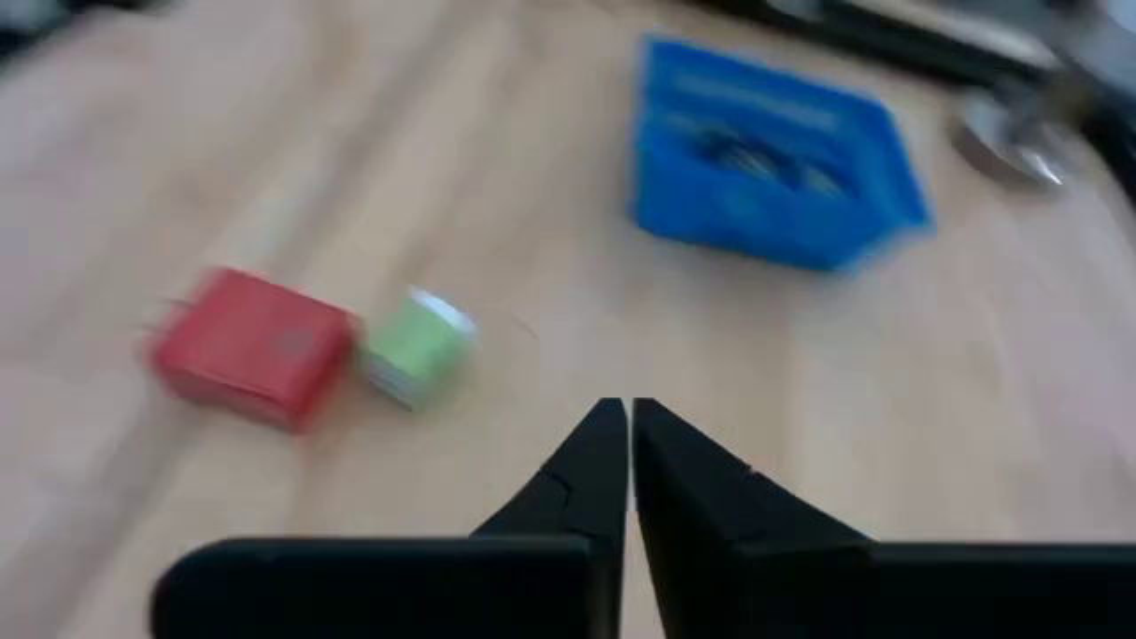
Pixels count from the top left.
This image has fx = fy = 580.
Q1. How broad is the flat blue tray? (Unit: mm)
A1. Approx. 154 millimeters.

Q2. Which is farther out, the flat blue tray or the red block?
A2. The flat blue tray.

